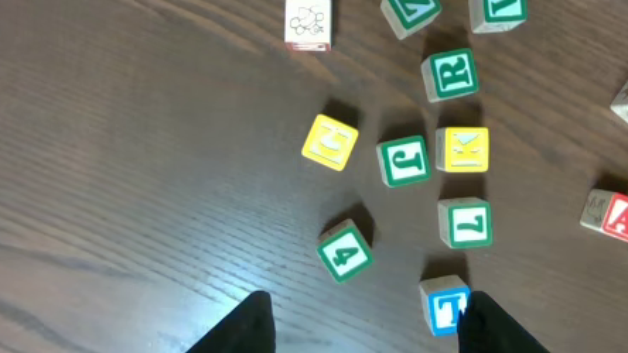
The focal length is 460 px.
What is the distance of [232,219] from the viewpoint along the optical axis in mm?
343

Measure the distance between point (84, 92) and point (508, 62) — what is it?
1.010 feet

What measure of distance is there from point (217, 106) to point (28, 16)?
144 millimetres

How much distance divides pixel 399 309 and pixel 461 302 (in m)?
0.052

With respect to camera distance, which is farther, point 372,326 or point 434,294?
point 372,326

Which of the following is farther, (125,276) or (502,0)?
(125,276)

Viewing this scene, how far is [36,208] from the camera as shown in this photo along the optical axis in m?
0.348

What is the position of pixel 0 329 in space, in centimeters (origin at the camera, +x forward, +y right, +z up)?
(35.6, -22.1, -10.9)

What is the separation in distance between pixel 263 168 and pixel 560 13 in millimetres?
250

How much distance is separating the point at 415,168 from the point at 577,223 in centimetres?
14.2

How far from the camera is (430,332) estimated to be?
344mm

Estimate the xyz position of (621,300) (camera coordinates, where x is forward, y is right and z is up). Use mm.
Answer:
(336, 239, -97)

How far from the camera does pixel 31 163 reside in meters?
0.346

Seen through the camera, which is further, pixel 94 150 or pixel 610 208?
pixel 94 150

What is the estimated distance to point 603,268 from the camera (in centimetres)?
33.4

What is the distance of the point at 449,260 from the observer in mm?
339

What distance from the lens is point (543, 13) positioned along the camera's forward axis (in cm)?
32.2

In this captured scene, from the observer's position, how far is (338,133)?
0.304 m

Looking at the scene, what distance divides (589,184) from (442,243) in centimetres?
12.2

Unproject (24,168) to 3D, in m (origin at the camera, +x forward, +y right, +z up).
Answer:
(0.346, -0.203, 0.006)

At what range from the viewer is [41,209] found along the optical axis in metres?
0.348
